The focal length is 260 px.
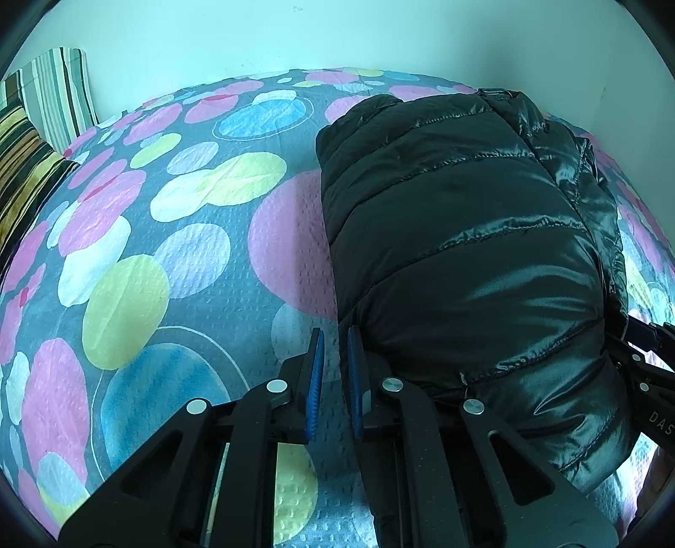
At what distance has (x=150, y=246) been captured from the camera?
0.197 meters

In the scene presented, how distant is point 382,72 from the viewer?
0.520m

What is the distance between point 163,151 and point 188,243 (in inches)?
9.83

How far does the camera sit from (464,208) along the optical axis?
10.3 centimetres

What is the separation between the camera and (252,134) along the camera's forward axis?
319 mm

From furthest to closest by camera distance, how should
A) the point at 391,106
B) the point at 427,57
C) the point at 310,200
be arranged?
the point at 427,57, the point at 310,200, the point at 391,106

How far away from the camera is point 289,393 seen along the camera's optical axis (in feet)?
0.246

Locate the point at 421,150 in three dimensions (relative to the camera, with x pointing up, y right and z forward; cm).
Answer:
(7.0, 4.8, 13.3)

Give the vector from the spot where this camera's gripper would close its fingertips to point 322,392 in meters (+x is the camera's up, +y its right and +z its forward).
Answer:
(-0.032, -0.008, 0.003)

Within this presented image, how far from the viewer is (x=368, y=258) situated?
0.396 feet

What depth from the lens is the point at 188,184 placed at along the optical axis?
0.254 metres

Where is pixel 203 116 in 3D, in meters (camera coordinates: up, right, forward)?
(0.295, -0.254, 0.379)

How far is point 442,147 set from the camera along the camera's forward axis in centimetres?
12.7

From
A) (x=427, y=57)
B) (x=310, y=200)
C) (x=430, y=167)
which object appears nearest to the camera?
(x=430, y=167)

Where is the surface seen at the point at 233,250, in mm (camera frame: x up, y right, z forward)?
(18, -85, 198)

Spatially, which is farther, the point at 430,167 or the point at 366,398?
the point at 430,167

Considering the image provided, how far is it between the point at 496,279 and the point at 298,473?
13.0cm

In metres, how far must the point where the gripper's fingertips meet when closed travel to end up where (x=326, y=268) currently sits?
0.069

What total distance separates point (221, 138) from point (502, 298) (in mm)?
391

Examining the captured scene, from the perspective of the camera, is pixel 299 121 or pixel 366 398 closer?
pixel 366 398

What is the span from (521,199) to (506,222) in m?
0.018

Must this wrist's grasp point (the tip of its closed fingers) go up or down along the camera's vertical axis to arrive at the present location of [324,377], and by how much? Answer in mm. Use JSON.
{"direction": "down", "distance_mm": 25}

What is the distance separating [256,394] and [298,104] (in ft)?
1.473

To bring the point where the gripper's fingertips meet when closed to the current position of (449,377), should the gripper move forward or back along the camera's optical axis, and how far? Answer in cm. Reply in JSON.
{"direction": "back", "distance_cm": 4.3}

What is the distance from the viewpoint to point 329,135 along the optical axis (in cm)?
21.0

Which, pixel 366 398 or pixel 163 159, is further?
pixel 163 159

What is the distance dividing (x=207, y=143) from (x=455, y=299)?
38.0 centimetres
